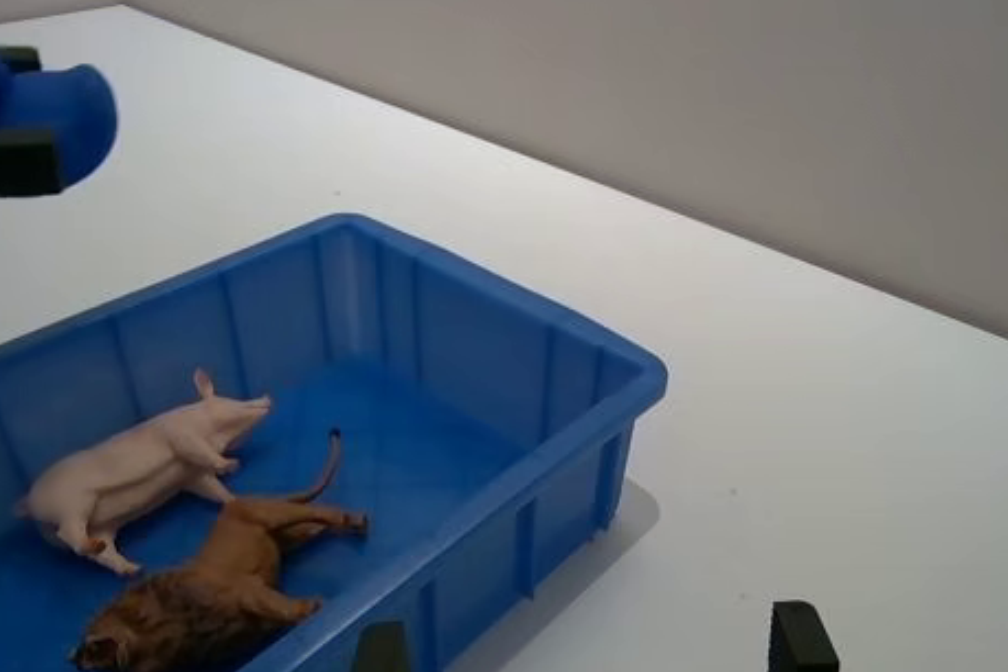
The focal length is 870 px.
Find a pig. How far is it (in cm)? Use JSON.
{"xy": [141, 468], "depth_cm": 31.0}
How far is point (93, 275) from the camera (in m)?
0.46
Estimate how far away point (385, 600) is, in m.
0.22
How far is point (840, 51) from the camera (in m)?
0.48
